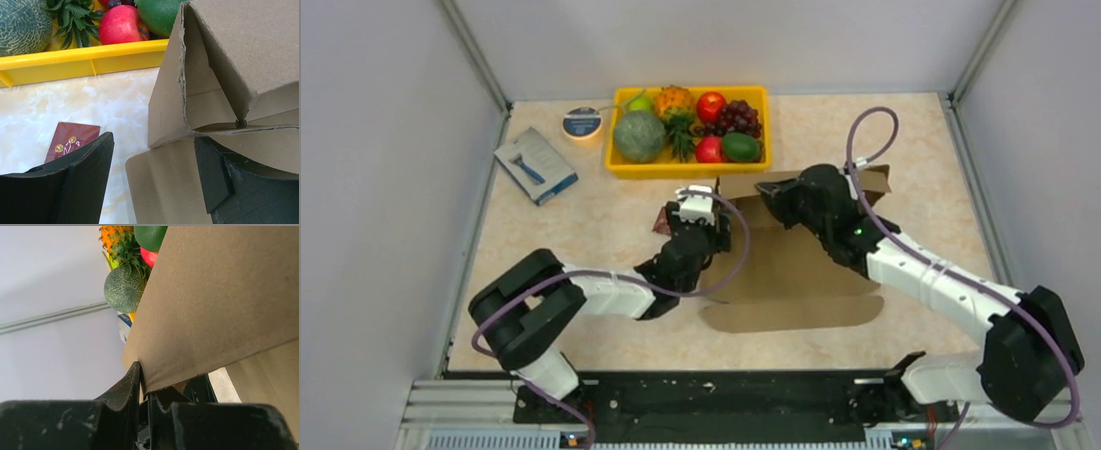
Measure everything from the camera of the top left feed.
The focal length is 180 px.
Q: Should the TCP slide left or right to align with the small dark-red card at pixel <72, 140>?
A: left
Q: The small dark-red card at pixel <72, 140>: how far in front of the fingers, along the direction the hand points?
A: around 4.5 centimeters
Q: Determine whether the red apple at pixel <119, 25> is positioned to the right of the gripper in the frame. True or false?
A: false
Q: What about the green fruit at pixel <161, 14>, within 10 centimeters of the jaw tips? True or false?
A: false
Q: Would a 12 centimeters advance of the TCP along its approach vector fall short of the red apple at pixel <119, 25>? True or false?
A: true
